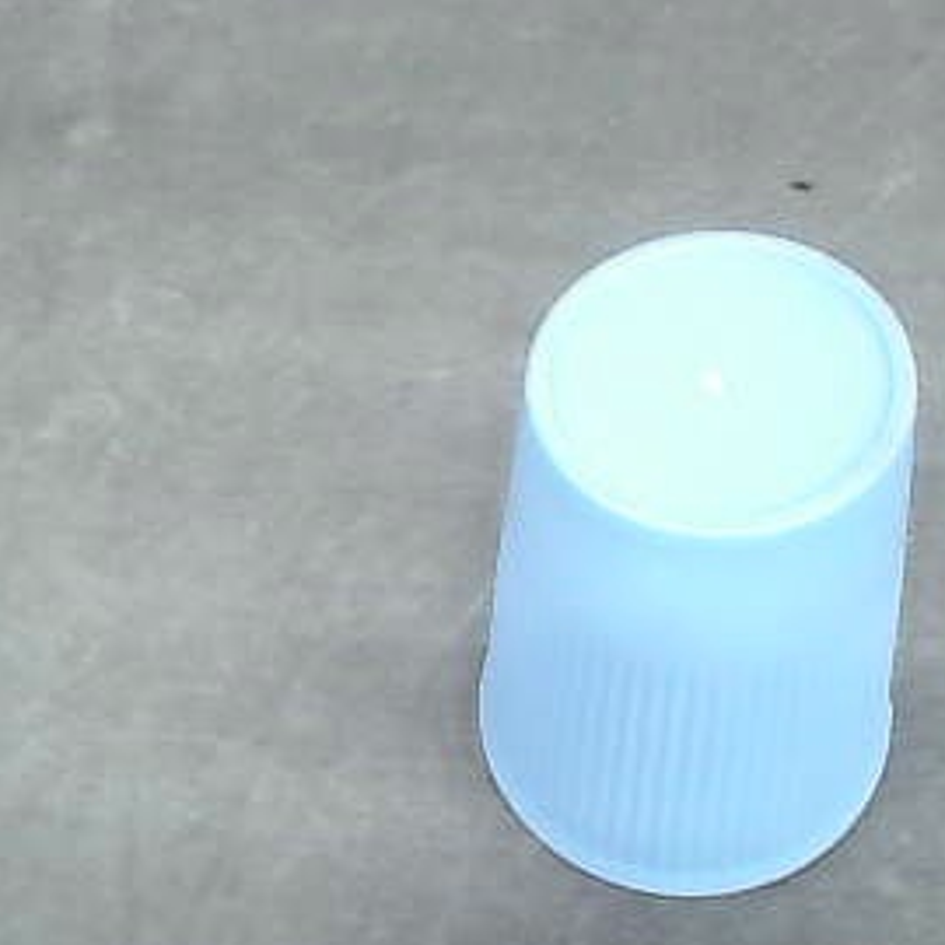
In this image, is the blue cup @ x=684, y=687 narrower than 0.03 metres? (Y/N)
N.
